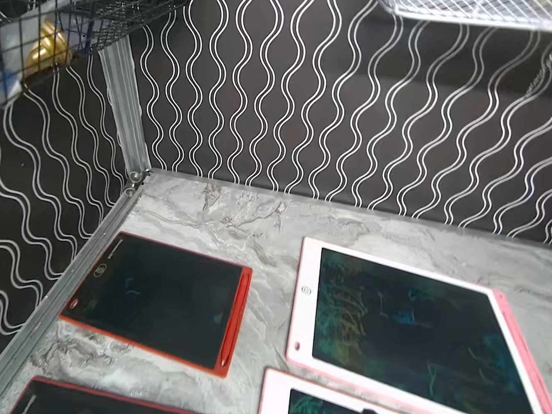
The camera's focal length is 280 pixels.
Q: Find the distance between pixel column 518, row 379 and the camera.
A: About 0.353 m
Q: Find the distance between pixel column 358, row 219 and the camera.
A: About 0.484 m
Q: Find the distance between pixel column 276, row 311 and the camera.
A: About 0.345 m
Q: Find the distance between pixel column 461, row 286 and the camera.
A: About 0.417 m
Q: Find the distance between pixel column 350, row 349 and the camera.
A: About 0.333 m
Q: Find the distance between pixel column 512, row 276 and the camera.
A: About 0.446 m
